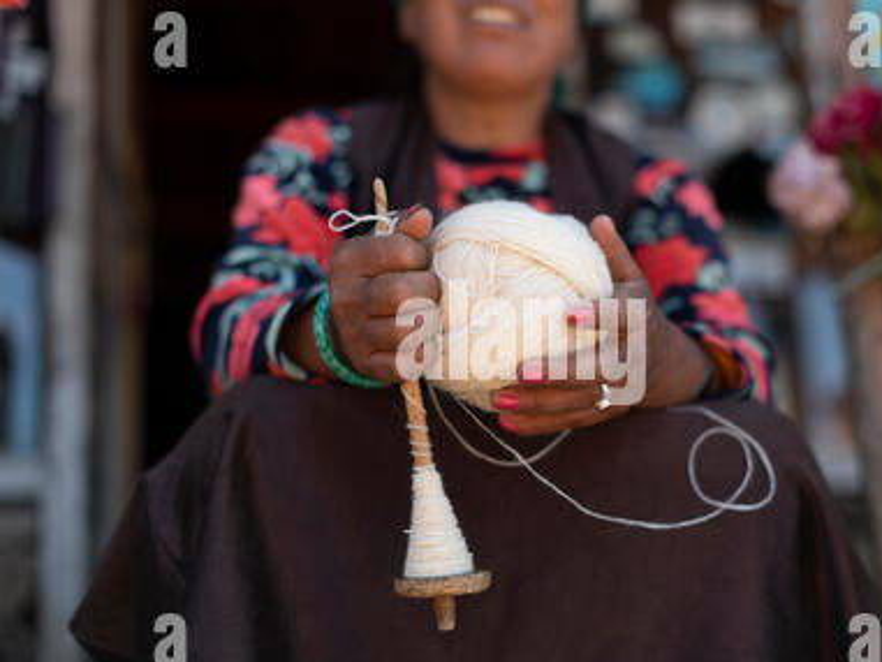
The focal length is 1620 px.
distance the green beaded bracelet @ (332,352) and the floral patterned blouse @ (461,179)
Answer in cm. 38.3 centimetres
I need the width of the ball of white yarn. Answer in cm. 11.9 centimetres
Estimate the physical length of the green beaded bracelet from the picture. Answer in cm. 6.0 centimetres
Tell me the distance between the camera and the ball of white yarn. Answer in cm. 100.8 centimetres
